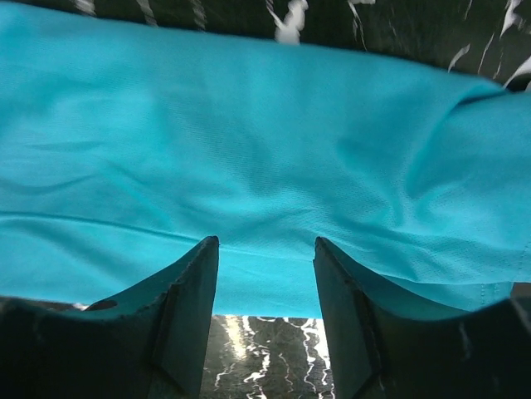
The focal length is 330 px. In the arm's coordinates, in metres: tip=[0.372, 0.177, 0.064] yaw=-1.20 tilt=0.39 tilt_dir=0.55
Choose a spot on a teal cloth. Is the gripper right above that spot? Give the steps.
Teal cloth: pixel (150, 140)
Going straight down, the gripper lands at: (272, 194)
Offset right in the image ≈ -0.070 m
Offset up in the image ≈ 0.033 m
Image right, in the arm's axes = (cos(yaw), sin(yaw)) = (cos(-1.20), sin(-1.20)) = (0.362, -0.932)
Image up, in the arm's axes = (-sin(yaw), cos(yaw)) = (0.932, 0.362)
Move = offset right * image right + offset up * image up = -0.070 * (0.362, -0.932) + 0.033 * (0.932, 0.362) = (0.005, 0.077) m
New position = tip + move = (0.372, 0.177) + (0.005, 0.077) = (0.377, 0.254) m
Distance to move = sqrt(0.005^2 + 0.077^2) = 0.077 m
Lined up (within 0.02 m)? 0.077 >= 0.02, so no
